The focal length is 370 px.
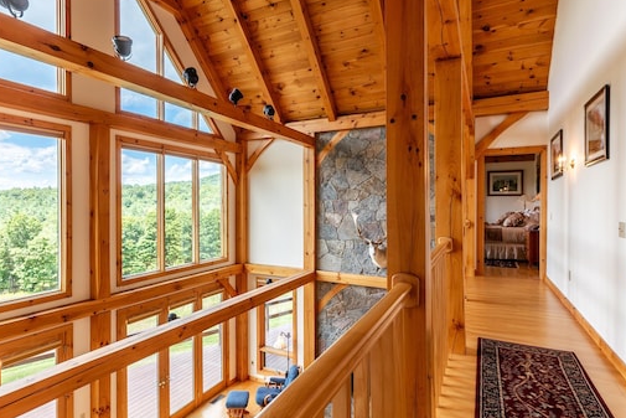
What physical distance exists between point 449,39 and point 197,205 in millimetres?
4811

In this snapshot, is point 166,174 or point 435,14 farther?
point 166,174

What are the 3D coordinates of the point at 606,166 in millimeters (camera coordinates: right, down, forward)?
(2450, -357, 3307)

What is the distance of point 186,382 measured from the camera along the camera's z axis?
5901 mm

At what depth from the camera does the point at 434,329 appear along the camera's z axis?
6.35ft

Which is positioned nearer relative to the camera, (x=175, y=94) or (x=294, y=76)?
(x=175, y=94)

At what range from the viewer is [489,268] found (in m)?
7.60

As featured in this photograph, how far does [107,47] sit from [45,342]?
145 inches

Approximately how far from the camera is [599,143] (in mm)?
3457

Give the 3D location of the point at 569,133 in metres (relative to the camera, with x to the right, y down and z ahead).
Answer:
(3.05, -0.91, 4.68)

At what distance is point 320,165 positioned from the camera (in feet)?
21.5

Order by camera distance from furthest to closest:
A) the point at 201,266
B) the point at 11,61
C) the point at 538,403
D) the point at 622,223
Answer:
1. the point at 201,266
2. the point at 11,61
3. the point at 622,223
4. the point at 538,403

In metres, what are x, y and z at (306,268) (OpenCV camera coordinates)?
(-0.14, 1.06, 6.53)

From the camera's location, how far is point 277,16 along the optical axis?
5.02m

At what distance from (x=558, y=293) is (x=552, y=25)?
3.53m

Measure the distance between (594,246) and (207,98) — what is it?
4.01 metres

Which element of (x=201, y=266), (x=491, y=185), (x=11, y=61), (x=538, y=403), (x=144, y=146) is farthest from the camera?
(x=491, y=185)

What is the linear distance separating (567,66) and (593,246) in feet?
7.60

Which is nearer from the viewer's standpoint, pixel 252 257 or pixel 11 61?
pixel 11 61

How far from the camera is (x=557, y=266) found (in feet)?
17.7

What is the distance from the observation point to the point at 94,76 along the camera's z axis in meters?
2.58

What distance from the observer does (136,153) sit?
5.11 meters

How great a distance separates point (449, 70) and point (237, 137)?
4755mm
